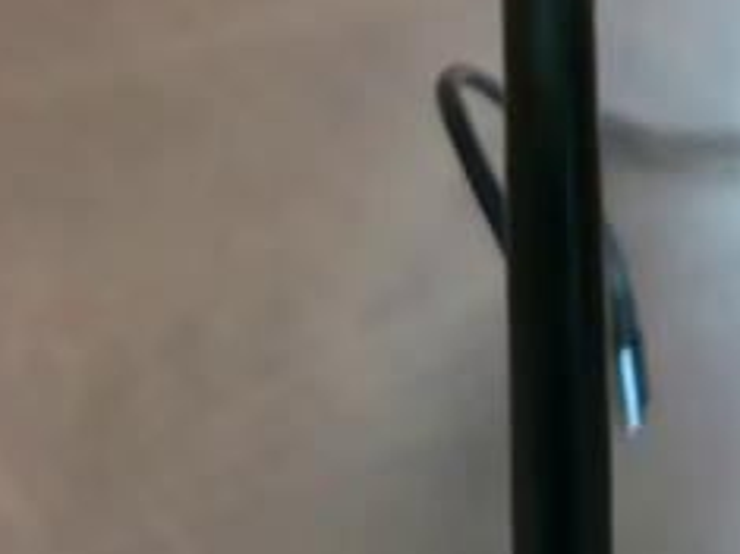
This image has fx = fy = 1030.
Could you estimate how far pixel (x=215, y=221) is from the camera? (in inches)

15.0

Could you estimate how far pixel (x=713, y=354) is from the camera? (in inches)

12.8

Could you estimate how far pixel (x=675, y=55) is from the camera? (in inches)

13.0

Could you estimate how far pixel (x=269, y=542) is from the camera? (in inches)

14.7

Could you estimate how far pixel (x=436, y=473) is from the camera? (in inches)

14.0

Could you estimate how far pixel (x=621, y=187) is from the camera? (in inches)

13.2

